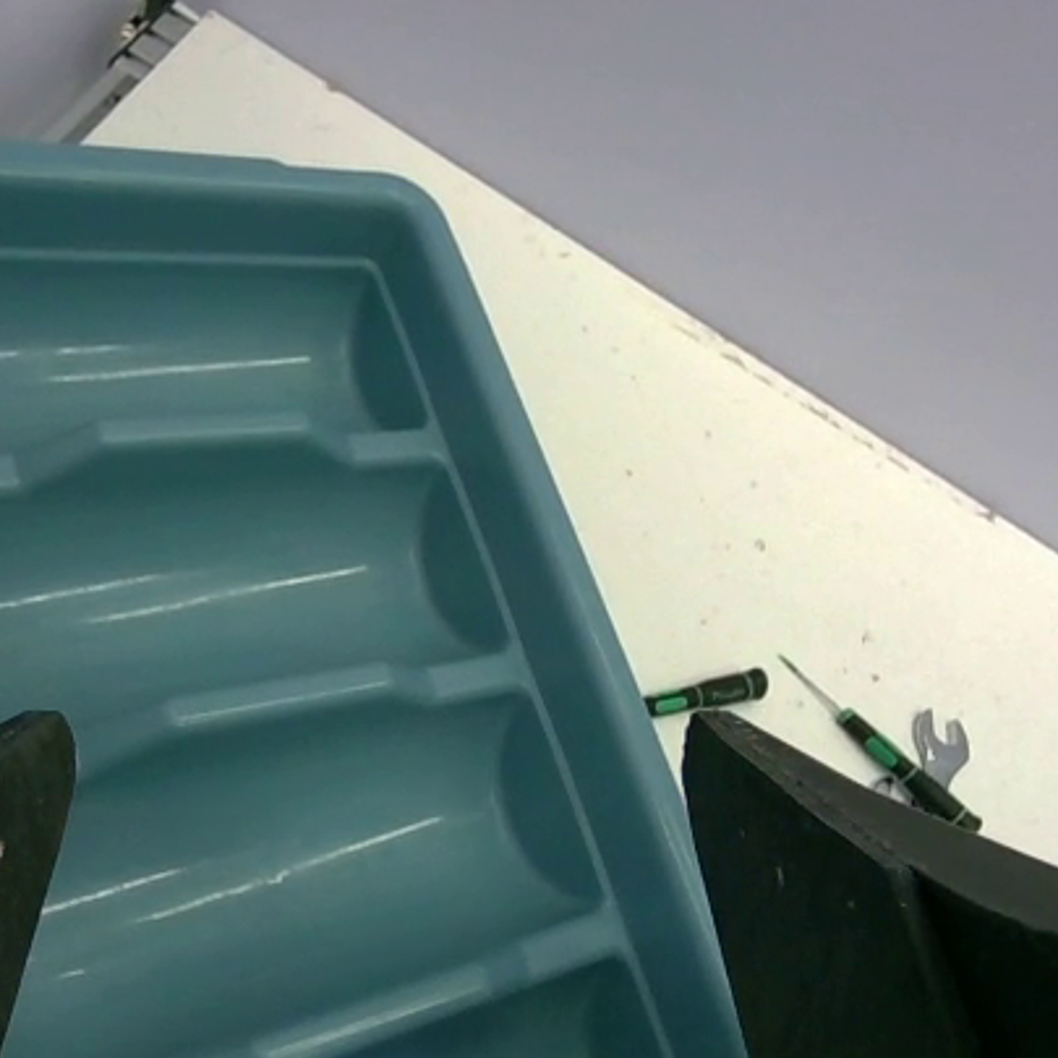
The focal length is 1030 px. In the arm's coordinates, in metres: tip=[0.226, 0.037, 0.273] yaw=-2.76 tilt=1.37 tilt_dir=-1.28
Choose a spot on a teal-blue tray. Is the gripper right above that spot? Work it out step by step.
Teal-blue tray: pixel (173, 463)
Where the gripper would land: (120, 973)
Gap right in the image ≈ -0.009 m (as if seen from straight overhead; perspective puts the point's pixel right of the landing spot)
Gap up in the image ≈ 0.194 m
Image right, in the arm's axes = (cos(yaw), sin(yaw)) = (cos(-2.76), sin(-2.76)) = (-0.928, -0.372)
Image up, in the arm's axes = (-sin(yaw), cos(yaw)) = (0.372, -0.928)
Move = gap right * image right + gap up * image up = -0.009 * (-0.928, -0.372) + 0.194 * (0.372, -0.928) = (0.081, -0.177) m
New position = tip + move = (0.226, 0.037) + (0.081, -0.177) = (0.307, -0.140) m
Length of the move = sqrt(0.081^2 + (-0.177)^2) = 0.195 m
Lined up (within 0.02 m)? 0.195 >= 0.02, so no
